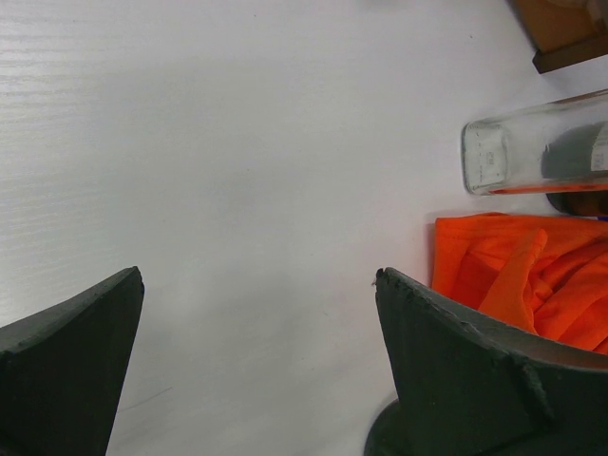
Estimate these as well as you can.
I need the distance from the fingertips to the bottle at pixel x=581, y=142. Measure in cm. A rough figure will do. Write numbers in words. Twenty-two centimetres
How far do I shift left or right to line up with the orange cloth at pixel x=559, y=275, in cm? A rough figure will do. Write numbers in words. Right: twenty-two centimetres
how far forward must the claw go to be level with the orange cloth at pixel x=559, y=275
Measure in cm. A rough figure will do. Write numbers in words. Eight centimetres
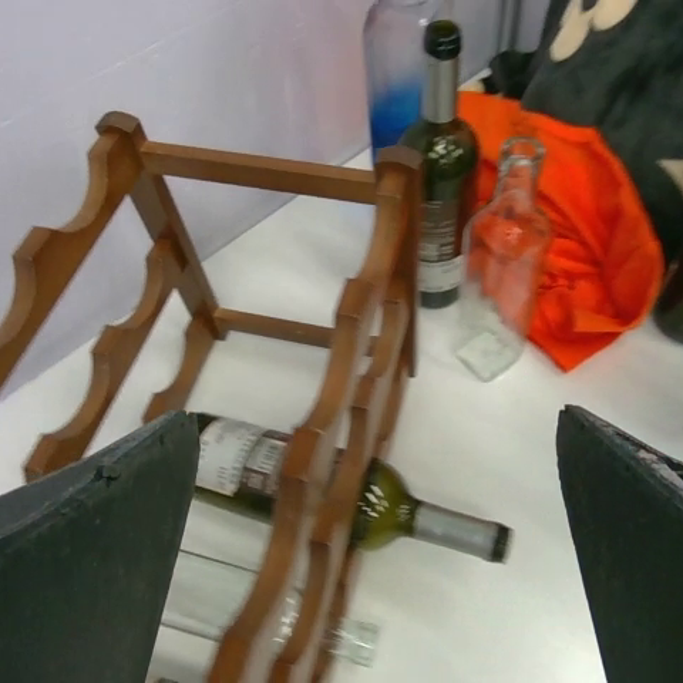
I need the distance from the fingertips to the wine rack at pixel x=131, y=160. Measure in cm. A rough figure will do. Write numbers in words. Thirty-eight centimetres
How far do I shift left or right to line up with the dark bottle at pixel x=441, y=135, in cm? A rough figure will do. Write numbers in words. Right: five centimetres
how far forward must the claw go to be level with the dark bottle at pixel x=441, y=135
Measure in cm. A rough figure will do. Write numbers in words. Thirty-six centimetres
